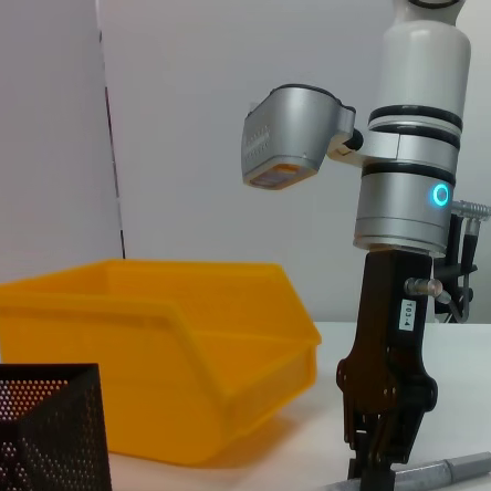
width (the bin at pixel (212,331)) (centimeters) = 23.2
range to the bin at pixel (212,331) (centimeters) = 57.2
